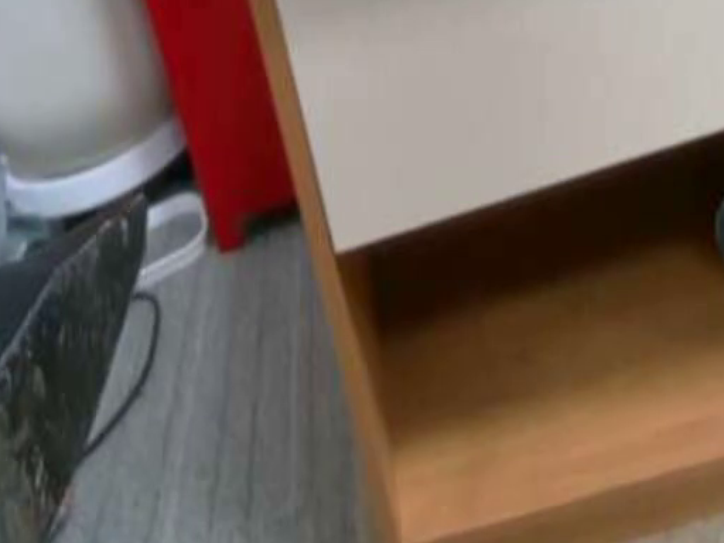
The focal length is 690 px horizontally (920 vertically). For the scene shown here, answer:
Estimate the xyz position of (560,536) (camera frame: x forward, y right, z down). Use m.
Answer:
(0.538, 0.152, 0.151)

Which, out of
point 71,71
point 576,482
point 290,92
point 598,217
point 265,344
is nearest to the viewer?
point 290,92

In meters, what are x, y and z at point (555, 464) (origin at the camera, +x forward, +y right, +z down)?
(0.534, 0.147, 0.110)

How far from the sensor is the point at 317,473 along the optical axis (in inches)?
26.95

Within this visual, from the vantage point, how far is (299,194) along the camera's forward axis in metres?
0.39

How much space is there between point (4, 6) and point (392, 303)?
0.60 meters

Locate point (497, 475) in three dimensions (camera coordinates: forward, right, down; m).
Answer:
(0.539, 0.104, 0.117)

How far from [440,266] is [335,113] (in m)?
0.37

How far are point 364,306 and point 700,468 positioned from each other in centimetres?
26.2

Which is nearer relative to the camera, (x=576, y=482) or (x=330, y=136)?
(x=330, y=136)

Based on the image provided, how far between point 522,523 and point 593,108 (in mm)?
250

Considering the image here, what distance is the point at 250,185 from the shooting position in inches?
36.99

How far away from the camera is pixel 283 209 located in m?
1.00

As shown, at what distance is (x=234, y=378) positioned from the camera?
80.3cm

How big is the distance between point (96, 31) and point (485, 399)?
0.67 meters

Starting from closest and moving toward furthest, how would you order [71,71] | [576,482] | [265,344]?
[576,482] < [265,344] < [71,71]

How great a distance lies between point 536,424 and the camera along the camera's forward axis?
1.840 ft

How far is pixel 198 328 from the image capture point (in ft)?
2.89

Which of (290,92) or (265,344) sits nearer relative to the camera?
(290,92)

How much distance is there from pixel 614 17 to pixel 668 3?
28 millimetres

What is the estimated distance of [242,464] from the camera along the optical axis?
2.352ft

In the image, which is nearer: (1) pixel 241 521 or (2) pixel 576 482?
(2) pixel 576 482

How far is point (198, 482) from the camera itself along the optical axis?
2.344 feet
